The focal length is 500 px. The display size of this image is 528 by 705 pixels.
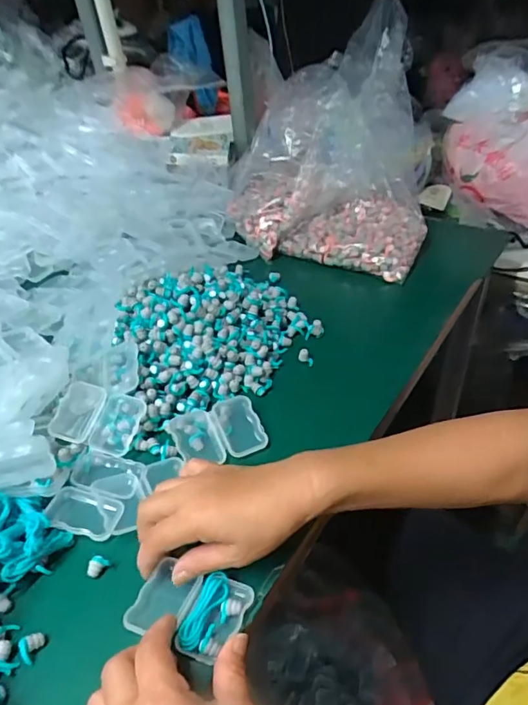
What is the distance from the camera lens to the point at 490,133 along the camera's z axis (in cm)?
80.9

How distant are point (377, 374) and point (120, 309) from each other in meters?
0.283

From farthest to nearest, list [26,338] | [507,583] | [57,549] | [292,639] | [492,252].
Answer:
1. [292,639]
2. [492,252]
3. [26,338]
4. [507,583]
5. [57,549]

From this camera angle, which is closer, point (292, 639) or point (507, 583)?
point (507, 583)

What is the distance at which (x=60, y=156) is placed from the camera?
0.816 m

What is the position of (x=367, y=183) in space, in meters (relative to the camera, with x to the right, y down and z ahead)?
(0.151, -0.234, 0.743)

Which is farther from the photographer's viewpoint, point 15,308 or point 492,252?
point 492,252

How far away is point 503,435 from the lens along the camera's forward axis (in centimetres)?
35.1

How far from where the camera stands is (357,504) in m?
0.344

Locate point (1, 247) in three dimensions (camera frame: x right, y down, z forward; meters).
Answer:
(-0.326, -0.125, 0.692)

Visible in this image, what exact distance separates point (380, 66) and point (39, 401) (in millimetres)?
555

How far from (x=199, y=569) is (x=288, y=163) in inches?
22.47

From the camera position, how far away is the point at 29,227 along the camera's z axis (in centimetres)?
70.0

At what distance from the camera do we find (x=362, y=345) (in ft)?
1.876

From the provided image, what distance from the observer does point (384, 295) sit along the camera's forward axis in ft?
2.149

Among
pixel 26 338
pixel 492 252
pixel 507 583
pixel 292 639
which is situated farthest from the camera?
pixel 292 639

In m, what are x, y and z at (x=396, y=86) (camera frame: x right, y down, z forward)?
(0.175, -0.337, 0.692)

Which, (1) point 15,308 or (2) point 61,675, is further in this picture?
(1) point 15,308

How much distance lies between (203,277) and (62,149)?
40.5cm

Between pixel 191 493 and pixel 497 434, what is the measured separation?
0.745 ft

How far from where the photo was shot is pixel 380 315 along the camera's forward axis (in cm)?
61.9

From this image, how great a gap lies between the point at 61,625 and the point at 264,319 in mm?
350

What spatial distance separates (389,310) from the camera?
62.7cm
